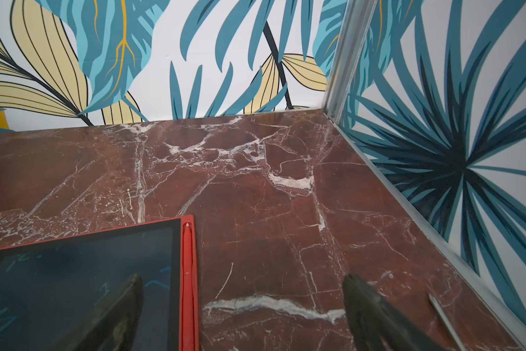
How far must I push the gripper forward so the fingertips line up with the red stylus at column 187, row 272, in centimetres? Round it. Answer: 7 centimetres
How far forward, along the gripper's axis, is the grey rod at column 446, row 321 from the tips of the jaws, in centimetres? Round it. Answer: 4 centimetres
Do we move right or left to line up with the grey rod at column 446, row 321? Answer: Right
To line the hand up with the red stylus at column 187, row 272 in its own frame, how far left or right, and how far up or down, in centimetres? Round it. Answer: Left 6 centimetres, then down 9 centimetres
